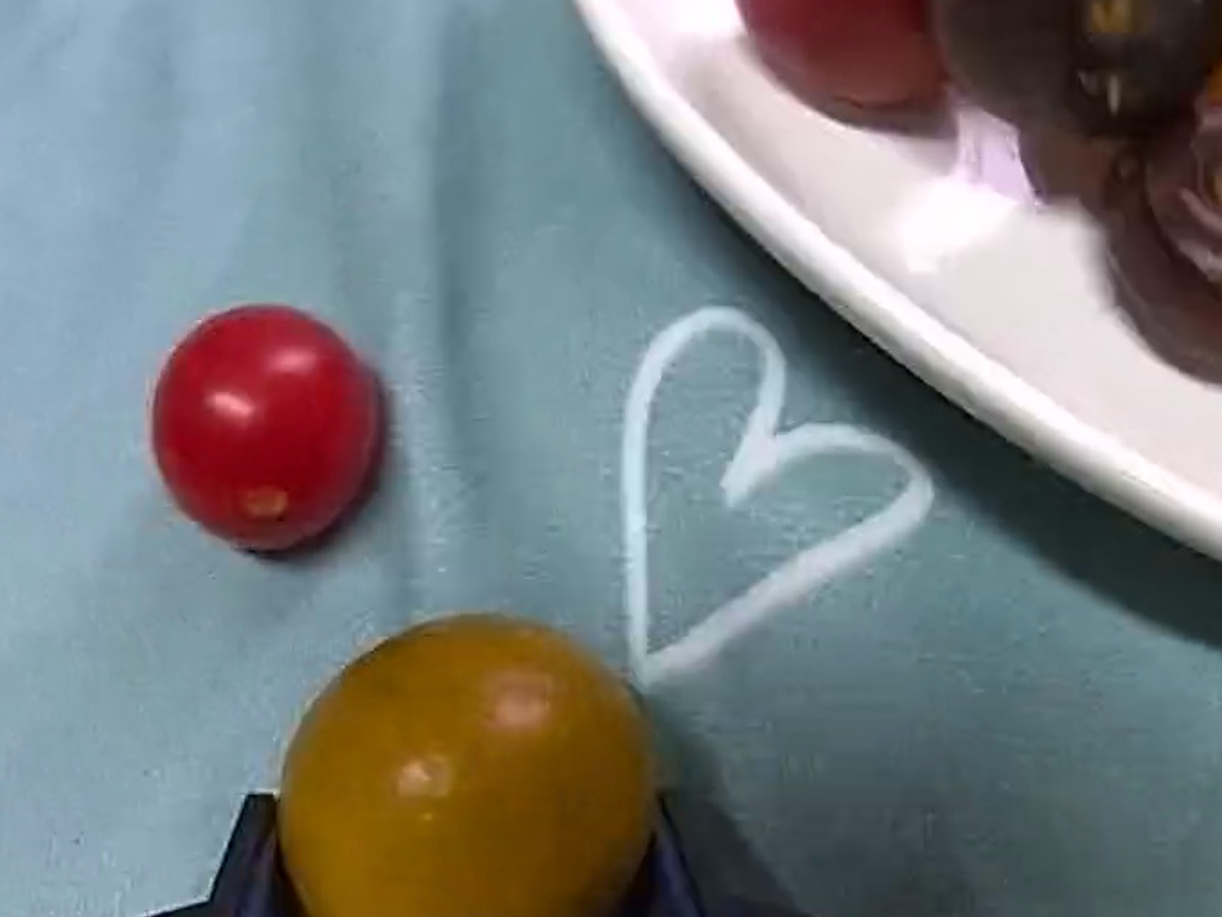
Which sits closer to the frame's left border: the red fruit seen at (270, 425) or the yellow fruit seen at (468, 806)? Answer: the red fruit
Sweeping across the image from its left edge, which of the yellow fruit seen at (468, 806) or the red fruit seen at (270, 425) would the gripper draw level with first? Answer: the red fruit
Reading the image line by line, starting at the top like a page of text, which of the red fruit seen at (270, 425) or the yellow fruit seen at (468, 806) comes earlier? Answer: the red fruit
